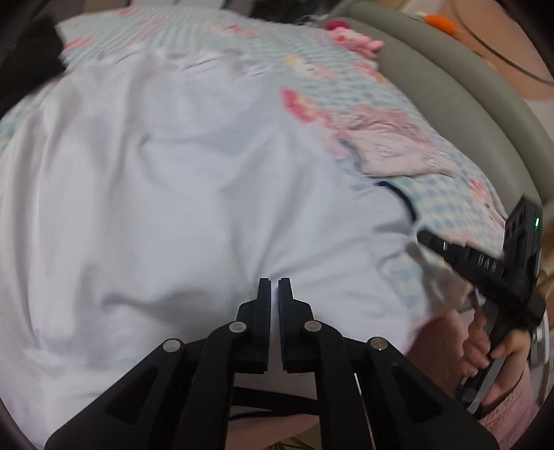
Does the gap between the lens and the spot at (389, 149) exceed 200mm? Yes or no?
yes
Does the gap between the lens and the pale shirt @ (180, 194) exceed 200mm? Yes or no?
no
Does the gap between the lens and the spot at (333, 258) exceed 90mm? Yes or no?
yes
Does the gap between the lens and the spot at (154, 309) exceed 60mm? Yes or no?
yes
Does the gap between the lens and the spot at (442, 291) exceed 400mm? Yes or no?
no
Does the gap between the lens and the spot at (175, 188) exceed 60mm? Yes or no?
yes
